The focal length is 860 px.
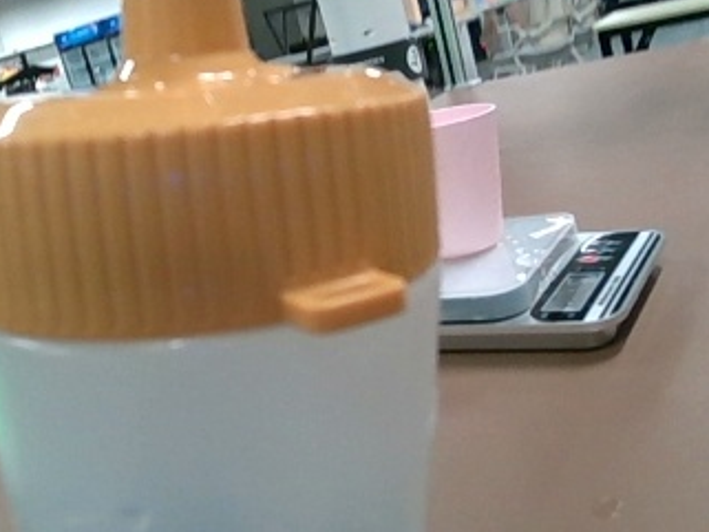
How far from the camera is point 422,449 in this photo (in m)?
0.105

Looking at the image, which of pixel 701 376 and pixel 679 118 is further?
pixel 679 118

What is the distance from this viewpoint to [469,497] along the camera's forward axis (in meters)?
0.346

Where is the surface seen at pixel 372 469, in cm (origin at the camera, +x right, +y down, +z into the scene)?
(0.2, 2.3, 9.7)

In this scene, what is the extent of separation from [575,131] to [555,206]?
325mm

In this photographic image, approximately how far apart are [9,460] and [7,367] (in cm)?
1.4

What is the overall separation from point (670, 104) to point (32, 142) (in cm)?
105.3

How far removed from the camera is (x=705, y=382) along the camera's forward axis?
38.6 centimetres

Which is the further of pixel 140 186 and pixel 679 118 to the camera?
pixel 679 118

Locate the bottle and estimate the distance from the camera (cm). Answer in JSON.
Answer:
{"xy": [204, 438], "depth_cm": 8.8}

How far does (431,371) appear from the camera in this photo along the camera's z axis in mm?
103

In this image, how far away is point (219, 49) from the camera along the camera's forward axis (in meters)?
0.096

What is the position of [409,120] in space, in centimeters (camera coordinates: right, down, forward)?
(0.6, -1.6, 9.2)

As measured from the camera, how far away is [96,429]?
0.087 meters

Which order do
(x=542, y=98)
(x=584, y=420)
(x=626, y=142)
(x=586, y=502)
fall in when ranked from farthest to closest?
(x=542, y=98)
(x=626, y=142)
(x=584, y=420)
(x=586, y=502)

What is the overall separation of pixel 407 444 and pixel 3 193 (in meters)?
0.052

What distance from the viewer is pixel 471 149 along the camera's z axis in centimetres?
49.8

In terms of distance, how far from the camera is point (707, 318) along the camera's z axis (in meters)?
0.446
